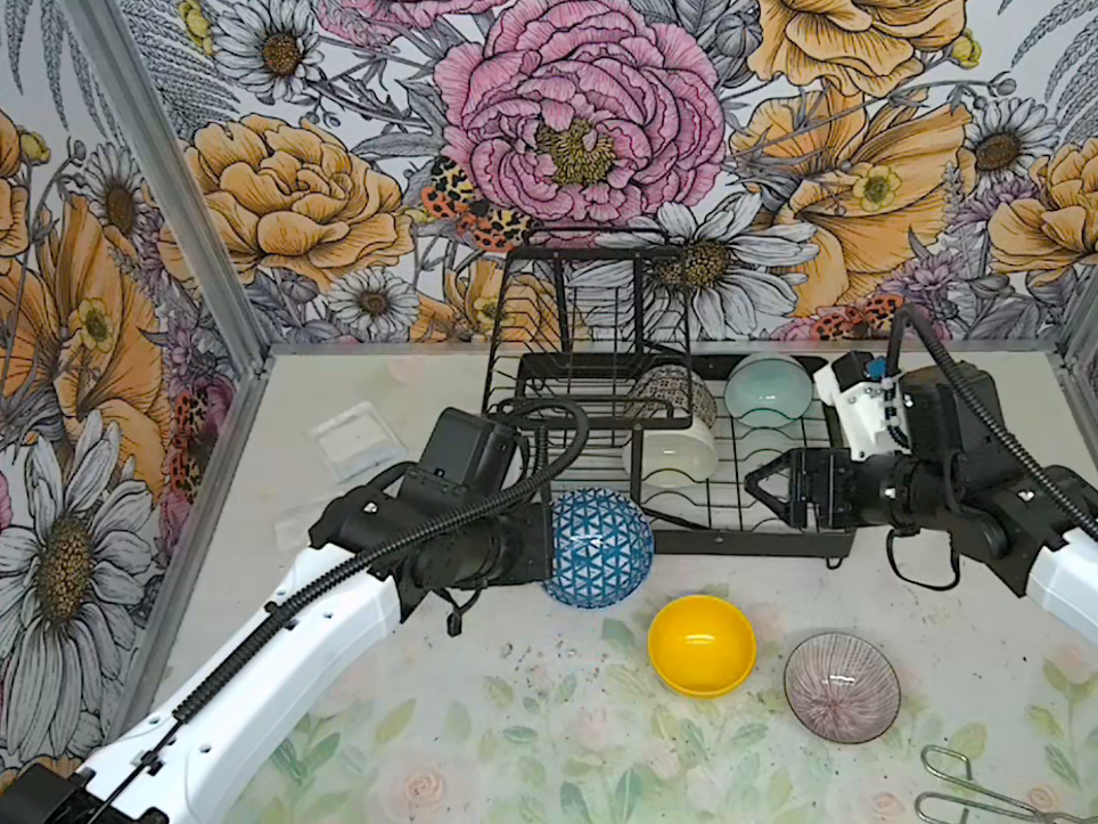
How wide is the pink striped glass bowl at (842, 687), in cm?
11.9
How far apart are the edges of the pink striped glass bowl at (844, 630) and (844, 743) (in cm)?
11.1
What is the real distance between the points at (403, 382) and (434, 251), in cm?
19.0
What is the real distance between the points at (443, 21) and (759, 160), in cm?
39.4
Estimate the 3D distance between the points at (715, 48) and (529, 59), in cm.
20.6
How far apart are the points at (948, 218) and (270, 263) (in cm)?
89.9
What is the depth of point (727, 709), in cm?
90.3
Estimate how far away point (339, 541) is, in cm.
54.3
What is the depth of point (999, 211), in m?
1.107
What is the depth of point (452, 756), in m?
0.877
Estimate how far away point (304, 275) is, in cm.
118.6
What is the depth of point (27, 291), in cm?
81.1
